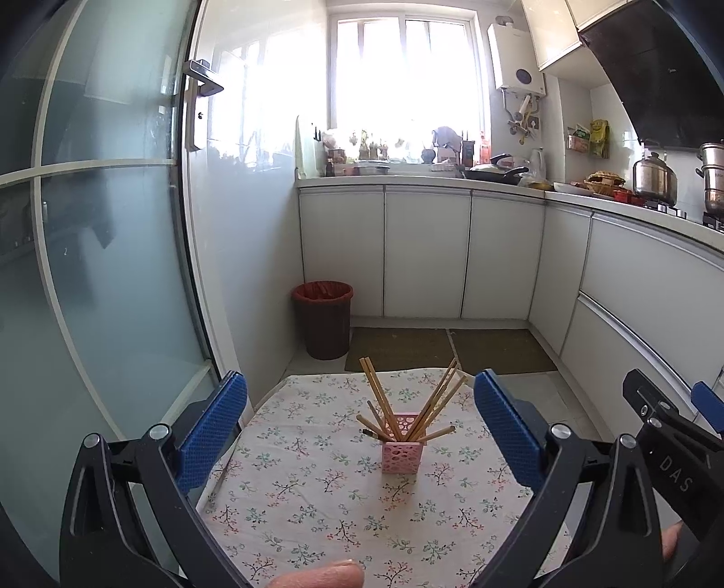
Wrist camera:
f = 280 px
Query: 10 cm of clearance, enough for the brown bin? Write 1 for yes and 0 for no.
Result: 0
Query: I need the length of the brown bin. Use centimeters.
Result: 37
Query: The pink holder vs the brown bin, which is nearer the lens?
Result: pink holder
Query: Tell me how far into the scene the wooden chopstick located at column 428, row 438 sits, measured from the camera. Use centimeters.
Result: 38
